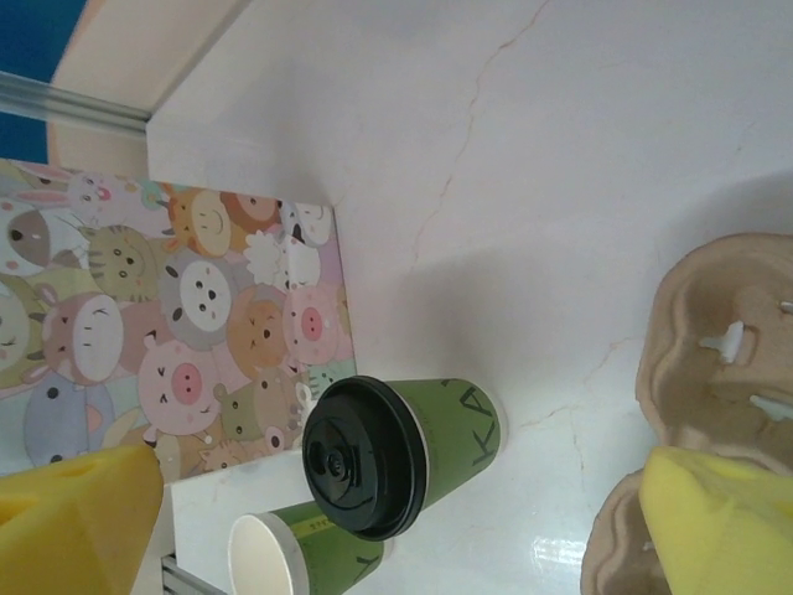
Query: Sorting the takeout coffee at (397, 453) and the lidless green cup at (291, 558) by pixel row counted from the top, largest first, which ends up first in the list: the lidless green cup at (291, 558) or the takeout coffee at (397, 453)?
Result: the lidless green cup
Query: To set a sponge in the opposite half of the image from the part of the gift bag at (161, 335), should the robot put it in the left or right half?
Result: right
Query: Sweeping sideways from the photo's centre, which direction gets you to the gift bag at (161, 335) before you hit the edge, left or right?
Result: left
